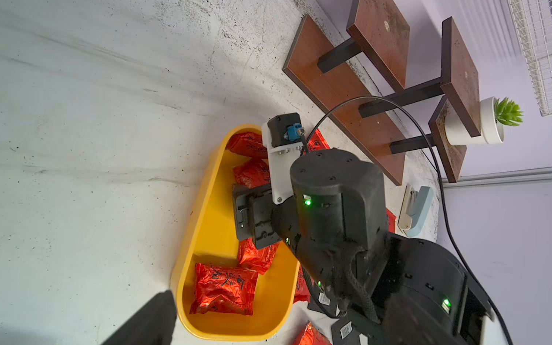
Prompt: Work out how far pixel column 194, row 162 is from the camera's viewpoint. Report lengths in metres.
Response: 0.35 m or so.

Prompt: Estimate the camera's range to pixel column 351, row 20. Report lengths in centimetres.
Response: 36 cm, roughly.

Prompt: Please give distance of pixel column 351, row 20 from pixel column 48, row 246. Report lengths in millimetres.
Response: Somewhere around 449 mm.

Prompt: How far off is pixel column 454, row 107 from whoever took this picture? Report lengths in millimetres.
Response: Around 411 mm.

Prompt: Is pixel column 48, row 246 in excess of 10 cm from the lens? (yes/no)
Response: Yes

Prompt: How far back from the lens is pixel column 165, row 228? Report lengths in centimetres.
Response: 32 cm.

